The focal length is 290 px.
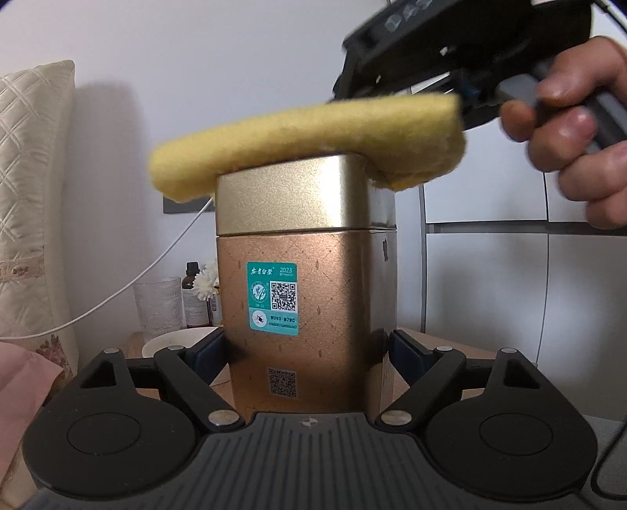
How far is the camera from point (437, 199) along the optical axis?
31.89 inches

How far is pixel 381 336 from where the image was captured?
11.9cm

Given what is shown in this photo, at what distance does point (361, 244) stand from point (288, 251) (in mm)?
27

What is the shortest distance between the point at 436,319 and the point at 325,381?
831 millimetres

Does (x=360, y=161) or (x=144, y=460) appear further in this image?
(x=360, y=161)

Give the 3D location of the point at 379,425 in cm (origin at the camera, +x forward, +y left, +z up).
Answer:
(6.0, -1.3, -3.7)

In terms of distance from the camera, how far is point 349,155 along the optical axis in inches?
3.94

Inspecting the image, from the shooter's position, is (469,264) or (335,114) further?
(469,264)

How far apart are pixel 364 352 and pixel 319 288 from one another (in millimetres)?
30

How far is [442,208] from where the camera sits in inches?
31.51

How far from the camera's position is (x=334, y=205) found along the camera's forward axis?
0.101 meters

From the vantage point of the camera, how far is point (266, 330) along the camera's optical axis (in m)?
0.113

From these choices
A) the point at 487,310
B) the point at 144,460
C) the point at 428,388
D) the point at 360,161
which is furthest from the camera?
the point at 487,310

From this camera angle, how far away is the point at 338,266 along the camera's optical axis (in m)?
0.103

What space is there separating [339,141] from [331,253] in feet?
0.135

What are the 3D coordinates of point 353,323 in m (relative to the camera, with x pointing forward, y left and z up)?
(0.105, -0.011, -0.022)

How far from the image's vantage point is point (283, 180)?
0.345 feet
